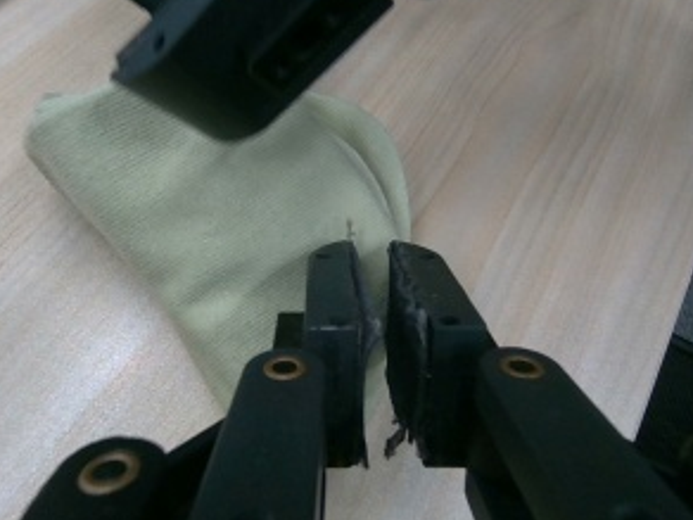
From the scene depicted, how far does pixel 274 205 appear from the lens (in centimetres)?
10.8

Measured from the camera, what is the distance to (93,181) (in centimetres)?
9.7

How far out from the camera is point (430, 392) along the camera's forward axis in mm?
73

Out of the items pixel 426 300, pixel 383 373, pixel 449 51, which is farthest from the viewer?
pixel 449 51

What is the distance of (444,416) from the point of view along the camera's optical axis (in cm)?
7.4

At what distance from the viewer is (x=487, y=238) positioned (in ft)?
0.464

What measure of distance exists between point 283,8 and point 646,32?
158 millimetres

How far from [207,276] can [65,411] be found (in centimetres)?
4.6

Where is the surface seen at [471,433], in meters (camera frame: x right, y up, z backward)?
(0.017, -0.024, -0.073)

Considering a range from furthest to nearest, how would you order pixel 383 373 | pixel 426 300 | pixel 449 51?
pixel 449 51, pixel 383 373, pixel 426 300

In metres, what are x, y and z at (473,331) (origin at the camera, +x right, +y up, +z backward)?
(0.017, -0.010, -0.072)

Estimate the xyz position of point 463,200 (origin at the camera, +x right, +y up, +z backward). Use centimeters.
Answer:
(3.3, 1.7, -14.5)

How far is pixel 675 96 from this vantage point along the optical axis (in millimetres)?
170

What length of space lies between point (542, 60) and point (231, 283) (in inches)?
5.13

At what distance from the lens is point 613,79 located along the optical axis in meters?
0.170

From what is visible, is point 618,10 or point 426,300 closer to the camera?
point 426,300

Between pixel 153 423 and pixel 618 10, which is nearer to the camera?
pixel 153 423

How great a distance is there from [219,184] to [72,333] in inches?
1.98

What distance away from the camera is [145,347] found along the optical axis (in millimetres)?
118

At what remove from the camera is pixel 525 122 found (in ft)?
0.519

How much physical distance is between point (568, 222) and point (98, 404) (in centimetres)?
13.0

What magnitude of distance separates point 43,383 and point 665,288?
0.520 feet

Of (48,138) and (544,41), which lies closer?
(48,138)
